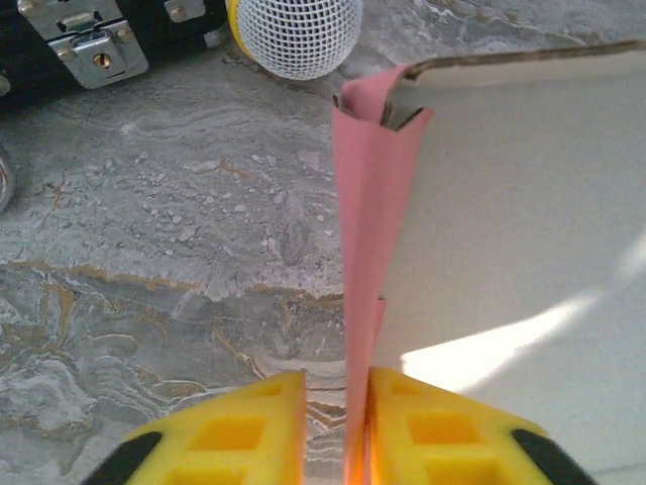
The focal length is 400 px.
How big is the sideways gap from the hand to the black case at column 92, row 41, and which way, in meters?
left 0.08 m
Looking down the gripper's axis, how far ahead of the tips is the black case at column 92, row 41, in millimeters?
81 mm
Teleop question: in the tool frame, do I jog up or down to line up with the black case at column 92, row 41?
up
